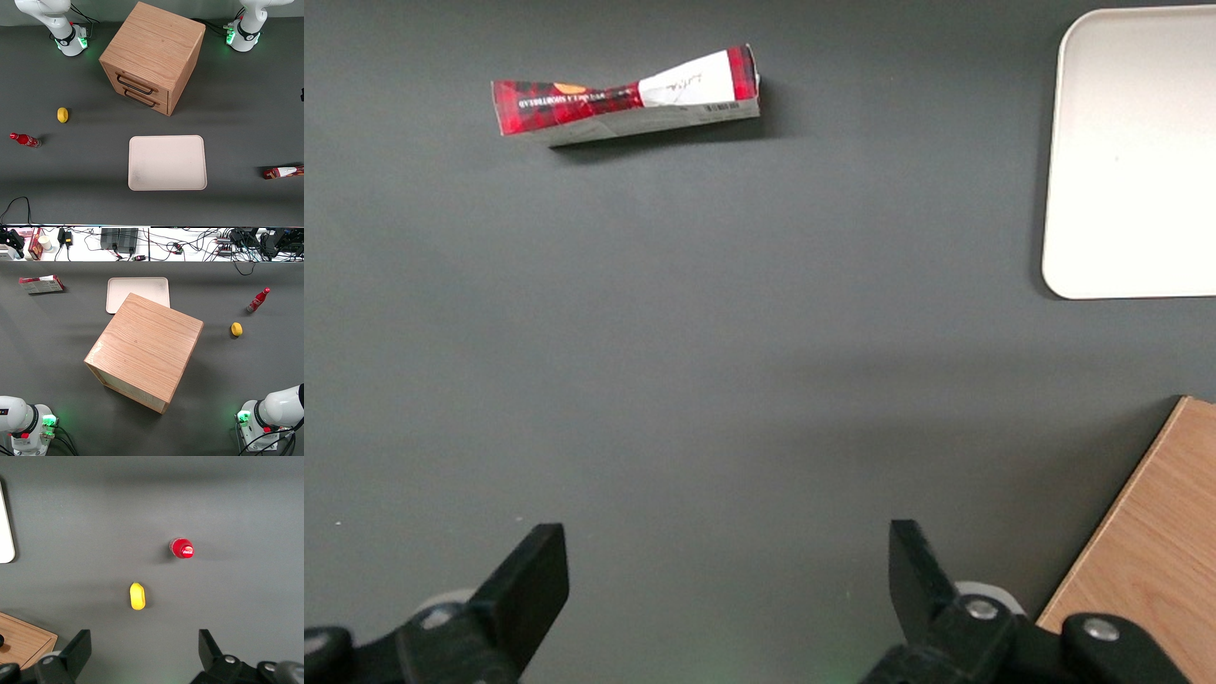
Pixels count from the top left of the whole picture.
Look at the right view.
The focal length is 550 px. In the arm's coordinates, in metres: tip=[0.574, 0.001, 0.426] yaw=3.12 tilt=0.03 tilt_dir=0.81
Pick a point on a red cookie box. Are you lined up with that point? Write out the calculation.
Red cookie box: pixel (624, 98)
Spot straight below the gripper: (758, 323)
Offset right in the picture ≈ -0.101 m
Offset up in the picture ≈ 0.197 m
Picture right, in the arm's axes = (cos(yaw), sin(yaw)) = (cos(3.12), sin(3.12)) = (-1.000, 0.022)
Picture up, in the arm's axes = (-sin(yaw), cos(yaw)) = (-0.022, -1.000)
Move = offset right * picture right + offset up * picture up = -0.101 * (-1.000, 0.022) + 0.197 * (-0.022, -1.000) = (0.097, -0.199) m
Goal = tip + move = (0.574, 0.001) + (0.097, -0.199) = (0.671, -0.198) m
Length of the move = sqrt(0.097^2 + (-0.199)^2) = 0.221 m
Lined up (within 0.02 m)? 0.221 >= 0.02, so no
